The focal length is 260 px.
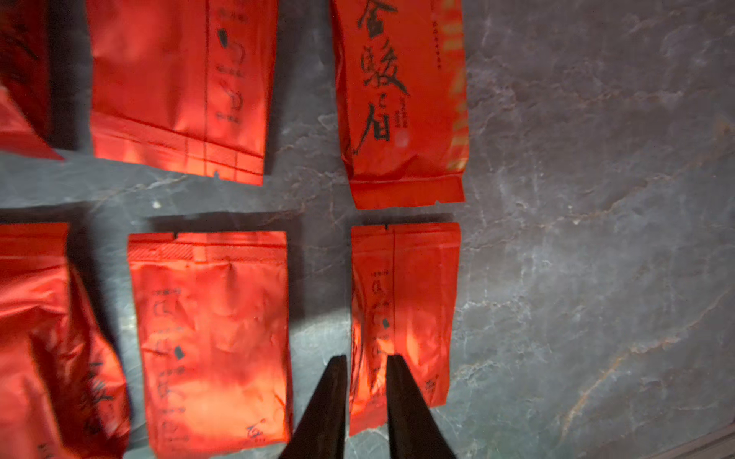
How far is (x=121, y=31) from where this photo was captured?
7.8 centimetres

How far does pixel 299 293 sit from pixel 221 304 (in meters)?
0.032

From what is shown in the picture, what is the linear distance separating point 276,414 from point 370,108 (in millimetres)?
121

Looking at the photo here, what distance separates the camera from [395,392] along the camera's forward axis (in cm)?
8.2

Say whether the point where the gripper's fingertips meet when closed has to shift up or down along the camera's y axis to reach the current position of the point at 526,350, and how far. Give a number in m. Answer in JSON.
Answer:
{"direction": "down", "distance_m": 0.023}

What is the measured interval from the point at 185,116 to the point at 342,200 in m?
0.063

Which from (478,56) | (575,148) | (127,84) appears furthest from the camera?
(575,148)

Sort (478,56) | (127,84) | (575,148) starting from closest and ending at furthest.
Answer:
(127,84) → (478,56) → (575,148)

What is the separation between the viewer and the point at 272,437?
110 millimetres

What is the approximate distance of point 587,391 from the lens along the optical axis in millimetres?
189

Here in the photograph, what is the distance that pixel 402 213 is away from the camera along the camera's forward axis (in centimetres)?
12.4

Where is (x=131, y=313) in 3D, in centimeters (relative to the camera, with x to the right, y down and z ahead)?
(-9.3, 3.3, 10.3)

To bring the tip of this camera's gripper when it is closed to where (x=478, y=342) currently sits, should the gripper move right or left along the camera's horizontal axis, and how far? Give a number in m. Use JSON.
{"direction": "right", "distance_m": 0.068}

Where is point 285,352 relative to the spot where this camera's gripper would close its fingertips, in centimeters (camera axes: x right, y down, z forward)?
(-3.3, -0.1, 1.2)

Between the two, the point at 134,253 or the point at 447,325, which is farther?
the point at 447,325

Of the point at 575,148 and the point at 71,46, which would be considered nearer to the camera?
the point at 71,46

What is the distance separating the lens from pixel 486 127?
0.127m

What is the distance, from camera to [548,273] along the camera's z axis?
15.6 centimetres

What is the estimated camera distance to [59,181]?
0.088m

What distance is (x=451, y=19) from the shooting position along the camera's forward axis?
0.103 meters

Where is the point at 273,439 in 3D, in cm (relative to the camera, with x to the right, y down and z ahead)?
(-3.9, 8.6, 11.1)

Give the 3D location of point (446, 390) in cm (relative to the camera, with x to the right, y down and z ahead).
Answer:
(4.5, 8.3, 13.9)

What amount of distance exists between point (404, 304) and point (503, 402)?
112 millimetres

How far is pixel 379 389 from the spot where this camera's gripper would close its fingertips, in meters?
0.040

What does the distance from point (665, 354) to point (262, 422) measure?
0.301 metres

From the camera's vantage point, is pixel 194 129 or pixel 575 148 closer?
pixel 194 129

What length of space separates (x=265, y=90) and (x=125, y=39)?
0.042 m
